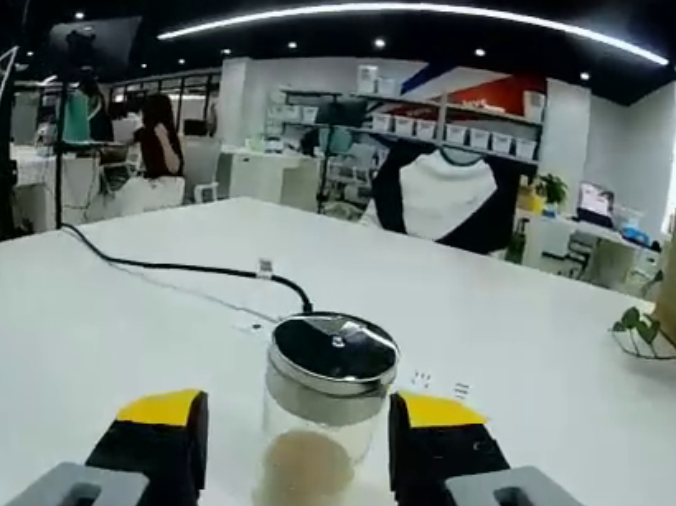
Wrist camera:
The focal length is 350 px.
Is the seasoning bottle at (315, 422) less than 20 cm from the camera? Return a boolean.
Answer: True
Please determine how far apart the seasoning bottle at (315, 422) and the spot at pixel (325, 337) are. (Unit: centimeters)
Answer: 3.6
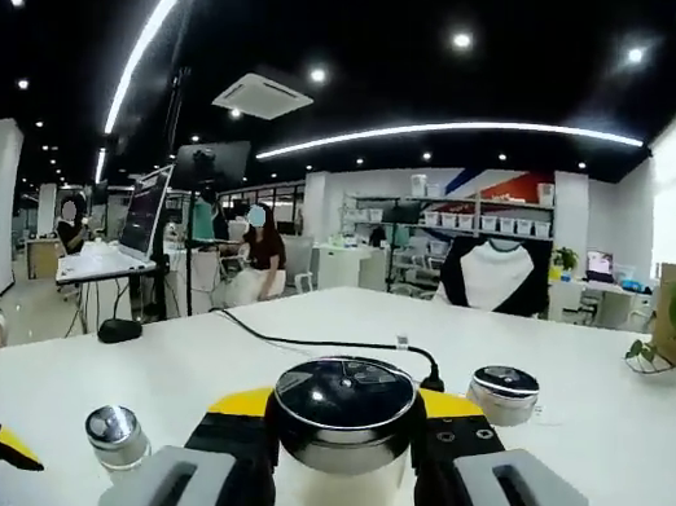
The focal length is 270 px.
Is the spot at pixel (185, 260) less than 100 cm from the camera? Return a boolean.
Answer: False
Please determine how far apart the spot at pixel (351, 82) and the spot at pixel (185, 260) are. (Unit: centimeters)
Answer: 267.9
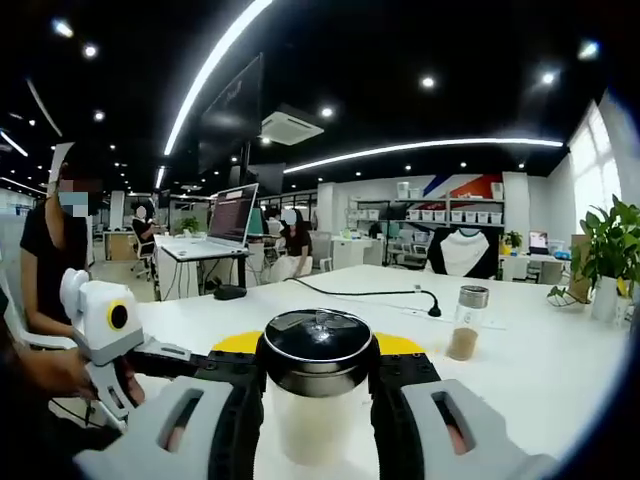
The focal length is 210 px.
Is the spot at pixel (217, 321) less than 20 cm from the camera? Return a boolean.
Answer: False
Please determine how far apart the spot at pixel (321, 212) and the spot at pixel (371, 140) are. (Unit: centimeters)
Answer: 274.8
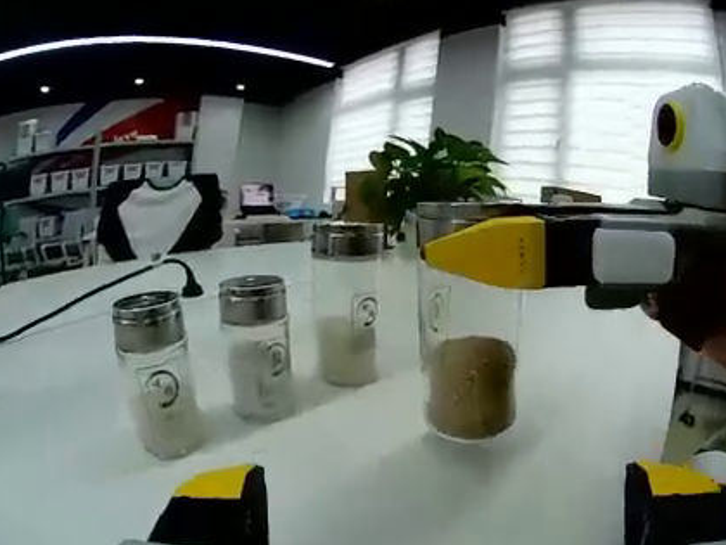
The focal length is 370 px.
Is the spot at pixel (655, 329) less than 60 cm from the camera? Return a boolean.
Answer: True
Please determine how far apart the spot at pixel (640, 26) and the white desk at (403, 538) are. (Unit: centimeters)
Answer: 282.9
